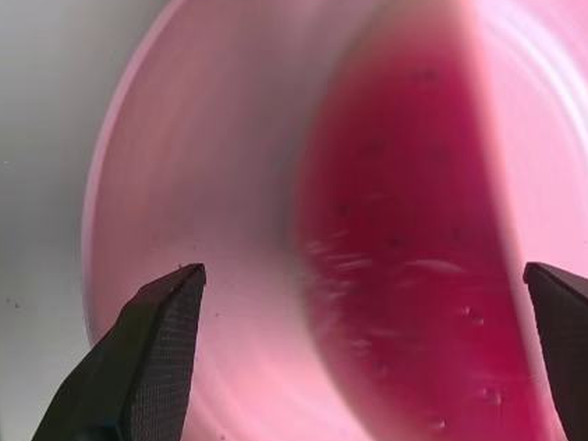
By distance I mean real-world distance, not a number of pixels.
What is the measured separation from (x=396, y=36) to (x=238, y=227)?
0.072 meters

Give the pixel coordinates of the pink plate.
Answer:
(204, 194)

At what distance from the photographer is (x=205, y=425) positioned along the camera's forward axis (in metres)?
0.146

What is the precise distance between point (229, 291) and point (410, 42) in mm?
89

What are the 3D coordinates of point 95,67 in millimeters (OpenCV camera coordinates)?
(-51, -39, 144)

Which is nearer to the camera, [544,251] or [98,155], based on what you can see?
[98,155]

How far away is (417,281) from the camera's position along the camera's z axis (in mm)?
149

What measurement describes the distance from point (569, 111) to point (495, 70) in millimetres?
34

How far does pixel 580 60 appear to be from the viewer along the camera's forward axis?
0.612 ft

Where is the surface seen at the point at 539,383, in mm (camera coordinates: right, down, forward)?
(68, 45, 146)

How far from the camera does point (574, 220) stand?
0.190 meters

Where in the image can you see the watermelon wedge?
(424,320)

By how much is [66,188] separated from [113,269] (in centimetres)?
2.4

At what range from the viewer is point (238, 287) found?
0.152m

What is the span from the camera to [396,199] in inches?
6.06

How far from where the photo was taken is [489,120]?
175 mm

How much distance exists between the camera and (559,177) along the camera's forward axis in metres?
0.188

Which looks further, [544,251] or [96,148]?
[544,251]
